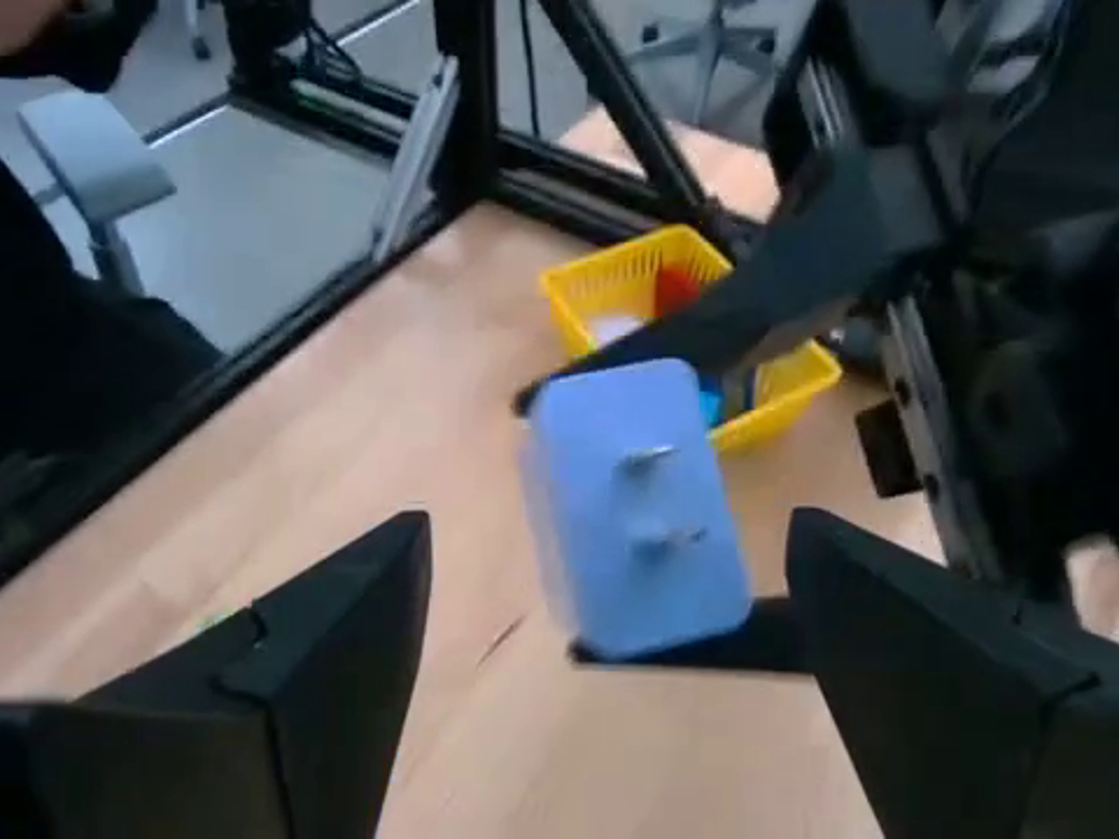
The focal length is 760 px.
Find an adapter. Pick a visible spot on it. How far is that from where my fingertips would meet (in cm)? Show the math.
Where the fingertips would meet: at (621, 545), depth ≈ 10.9 cm
Adapter: at (637, 506), depth ≈ 11.8 cm
Forward = object depth − fingertip depth = 11.8 − 10.9 = 0.9 cm
Right of the fingertips ≈ 0.4 cm
Down from the fingertips ≈ -0.4 cm
Total distance = √(forward² + right² + down²) = √(0.9² + 0.4² + (-0.4)²) = 1.1 cm
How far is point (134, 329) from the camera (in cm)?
50.7
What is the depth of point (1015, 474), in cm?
13.7
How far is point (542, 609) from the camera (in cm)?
38.3
